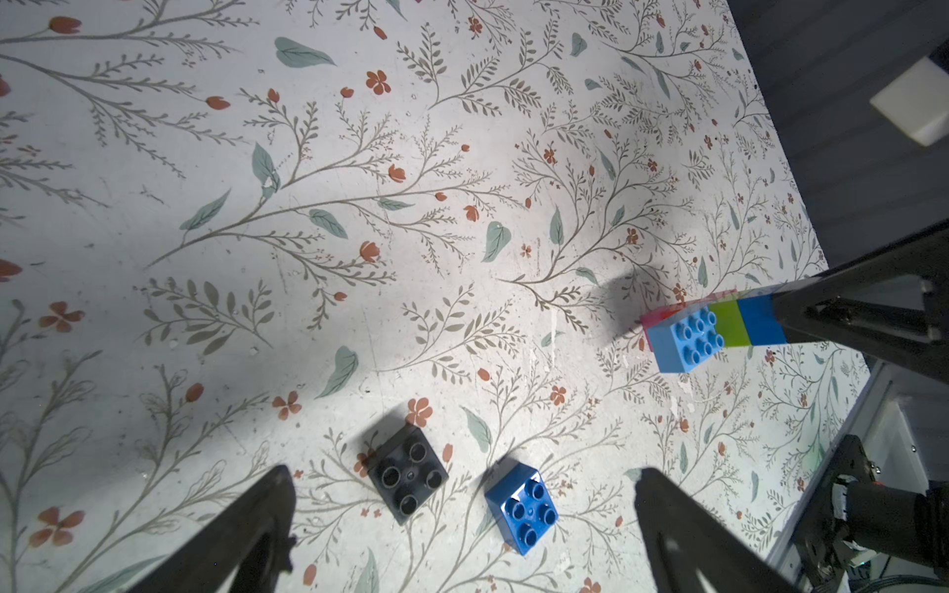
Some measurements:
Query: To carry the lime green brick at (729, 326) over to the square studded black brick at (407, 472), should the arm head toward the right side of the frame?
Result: no
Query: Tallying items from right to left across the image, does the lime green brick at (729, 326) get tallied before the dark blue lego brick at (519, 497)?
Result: yes
